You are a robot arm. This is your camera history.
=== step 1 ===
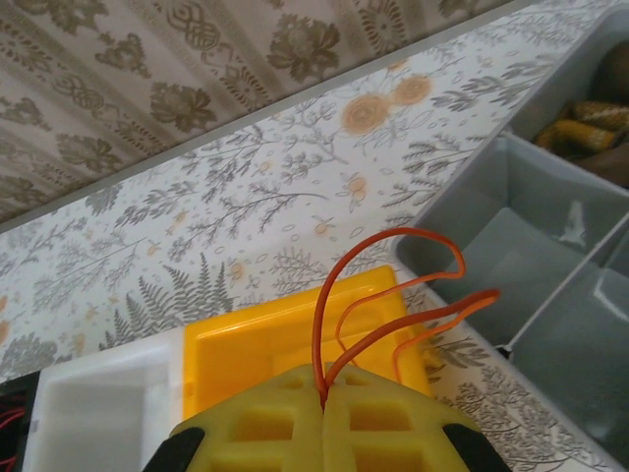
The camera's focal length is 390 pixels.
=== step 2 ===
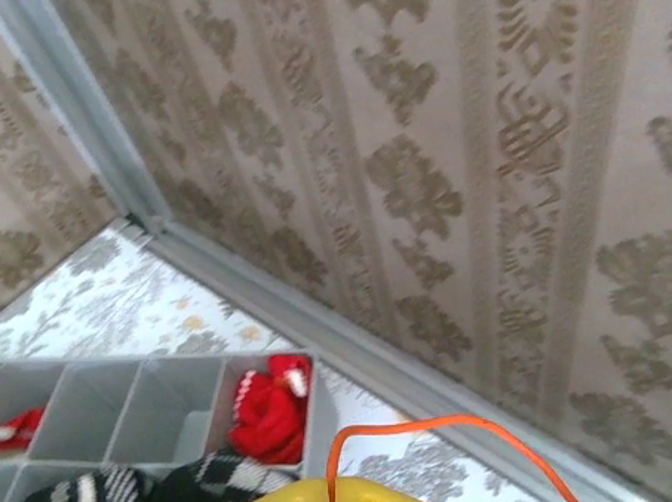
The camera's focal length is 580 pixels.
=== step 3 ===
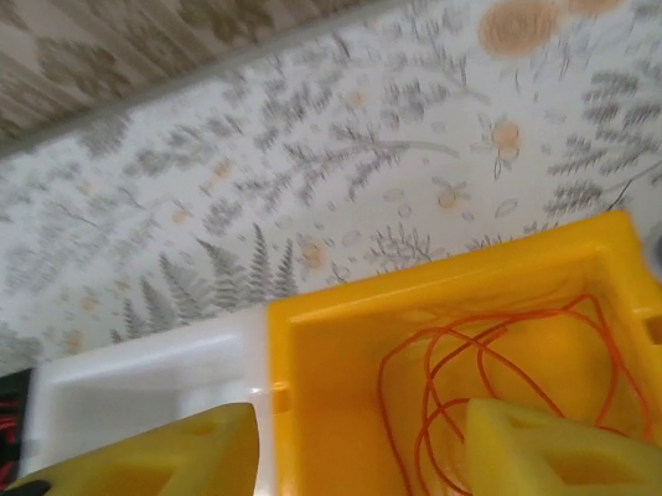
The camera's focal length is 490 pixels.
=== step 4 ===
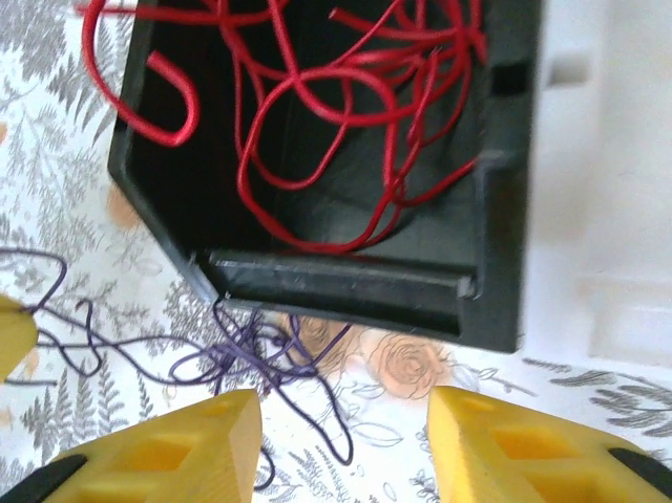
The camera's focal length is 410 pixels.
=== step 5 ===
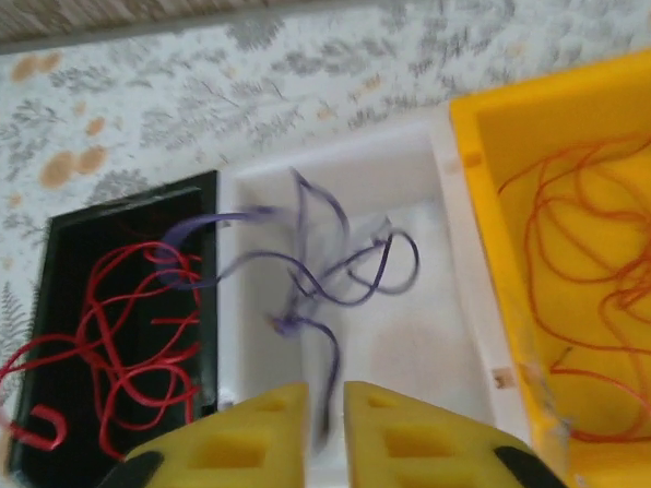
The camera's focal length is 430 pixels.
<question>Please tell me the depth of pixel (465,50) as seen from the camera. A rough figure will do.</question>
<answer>298mm.</answer>
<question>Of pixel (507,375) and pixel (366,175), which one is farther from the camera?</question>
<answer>Pixel (366,175).</answer>
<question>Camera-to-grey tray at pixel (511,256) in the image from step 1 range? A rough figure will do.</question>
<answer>225mm.</answer>
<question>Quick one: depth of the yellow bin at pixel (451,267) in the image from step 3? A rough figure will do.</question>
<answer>151mm.</answer>
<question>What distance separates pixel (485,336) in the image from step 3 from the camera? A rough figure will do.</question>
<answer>208mm.</answer>
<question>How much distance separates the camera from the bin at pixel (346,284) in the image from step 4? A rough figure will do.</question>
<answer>126mm.</answer>
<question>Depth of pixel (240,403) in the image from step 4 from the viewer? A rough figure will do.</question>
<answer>81mm.</answer>
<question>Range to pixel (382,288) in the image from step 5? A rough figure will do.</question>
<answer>257mm.</answer>
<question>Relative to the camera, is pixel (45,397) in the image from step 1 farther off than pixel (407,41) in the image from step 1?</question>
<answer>No.</answer>
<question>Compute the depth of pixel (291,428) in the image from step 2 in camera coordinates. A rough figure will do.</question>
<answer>335mm.</answer>
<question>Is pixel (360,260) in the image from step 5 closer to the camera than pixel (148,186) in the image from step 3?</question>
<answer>Yes.</answer>
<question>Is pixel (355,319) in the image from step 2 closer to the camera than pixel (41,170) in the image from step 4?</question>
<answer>No.</answer>
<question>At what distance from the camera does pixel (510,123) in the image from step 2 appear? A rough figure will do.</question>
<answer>253mm.</answer>
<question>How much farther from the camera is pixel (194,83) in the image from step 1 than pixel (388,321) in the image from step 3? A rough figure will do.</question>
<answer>189mm.</answer>
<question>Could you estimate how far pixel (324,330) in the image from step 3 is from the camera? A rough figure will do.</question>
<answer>173mm.</answer>
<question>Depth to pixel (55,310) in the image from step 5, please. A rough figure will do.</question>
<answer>243mm.</answer>
